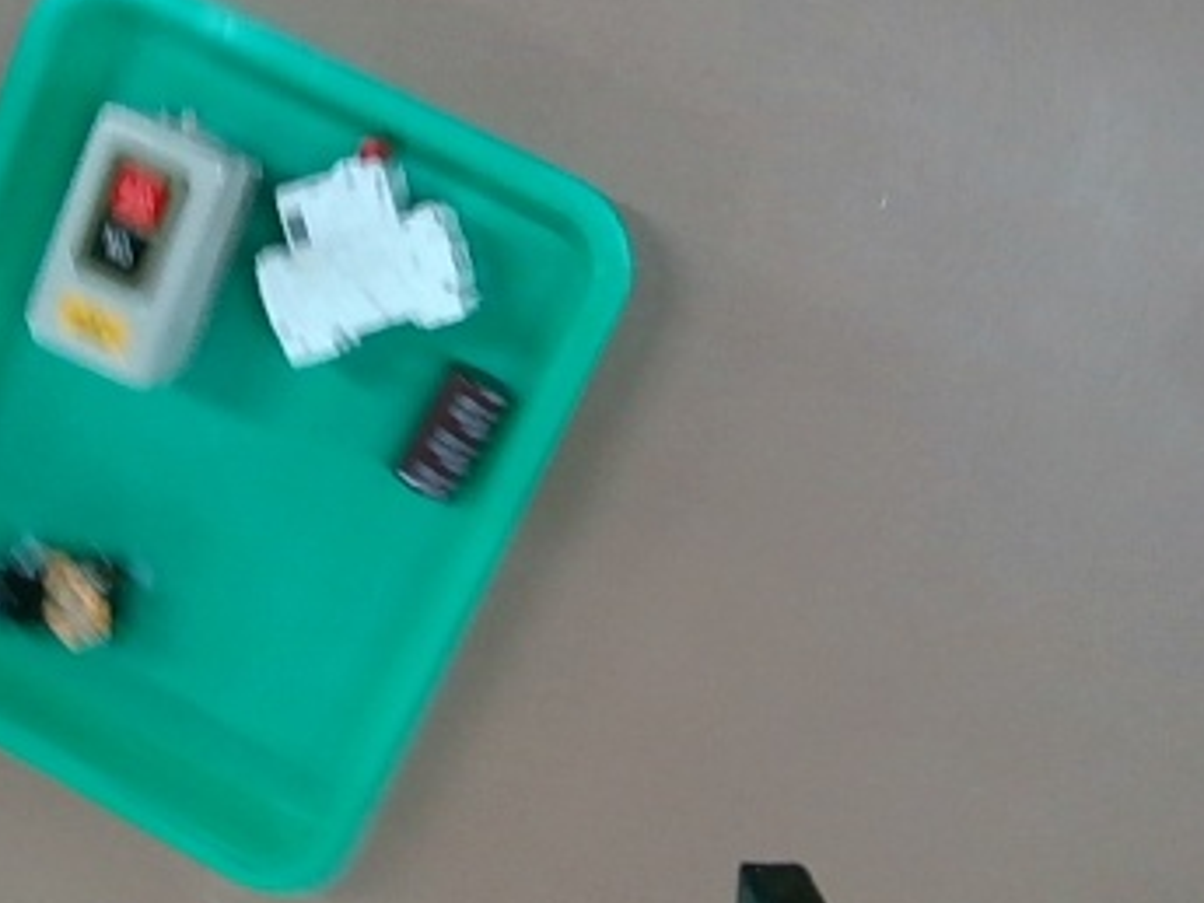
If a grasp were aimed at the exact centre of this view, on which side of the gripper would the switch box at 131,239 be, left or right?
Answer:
Left.
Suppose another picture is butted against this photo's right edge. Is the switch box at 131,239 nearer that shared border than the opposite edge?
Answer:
No.
